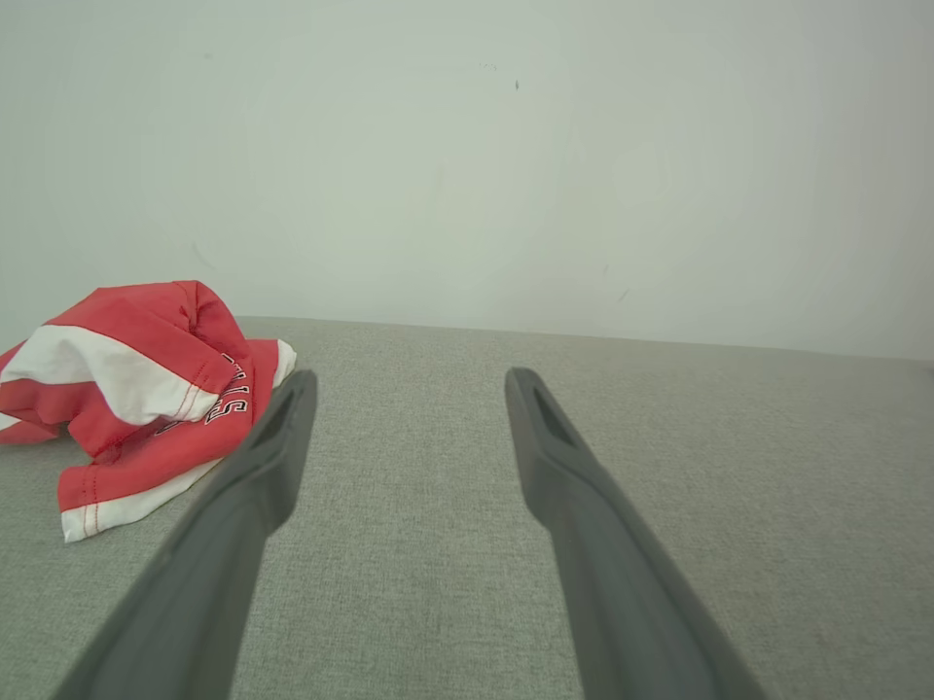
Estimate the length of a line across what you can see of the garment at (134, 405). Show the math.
Physical size ~ 12.7 cm
Edges: (70, 308), (188, 487)
Size in the image = sqrt((188 - 70)**2 + (487 - 308)**2) = 214 px
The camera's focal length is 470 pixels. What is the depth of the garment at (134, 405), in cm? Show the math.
Depth = focal length * physical size / size in the image = 470 * 12.7 / 214 = 27.9 cm
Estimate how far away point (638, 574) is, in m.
0.06
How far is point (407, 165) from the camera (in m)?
0.58
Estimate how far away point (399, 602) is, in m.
0.21
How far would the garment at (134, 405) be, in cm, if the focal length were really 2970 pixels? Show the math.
Depth = focal length * physical size / size in the image = 2970 * 12.7 / 214 = 176.3 cm
